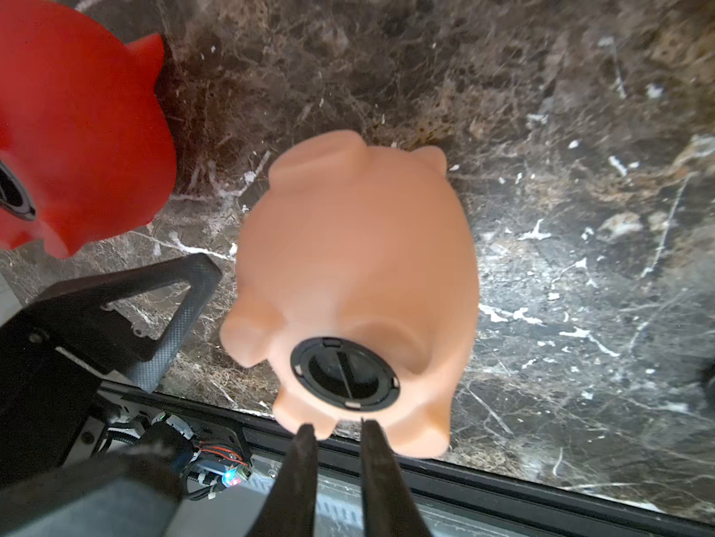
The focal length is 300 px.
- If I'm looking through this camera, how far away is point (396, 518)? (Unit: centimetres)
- 6.1 centimeters.
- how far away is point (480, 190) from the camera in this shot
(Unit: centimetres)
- 16.4 centimeters.
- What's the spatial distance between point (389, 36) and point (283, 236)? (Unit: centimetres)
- 11.3 centimeters.
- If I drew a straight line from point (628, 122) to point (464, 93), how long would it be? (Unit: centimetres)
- 6.9 centimeters.
